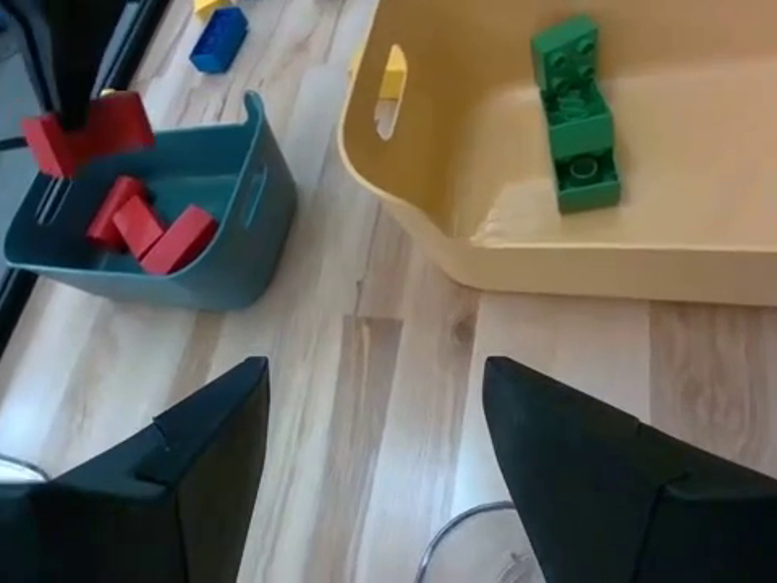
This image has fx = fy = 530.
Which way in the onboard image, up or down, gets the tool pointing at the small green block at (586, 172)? Up
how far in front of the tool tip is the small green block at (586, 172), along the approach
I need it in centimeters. About 20.3 cm
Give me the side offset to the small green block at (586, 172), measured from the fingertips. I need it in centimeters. 13.5 cm to the right
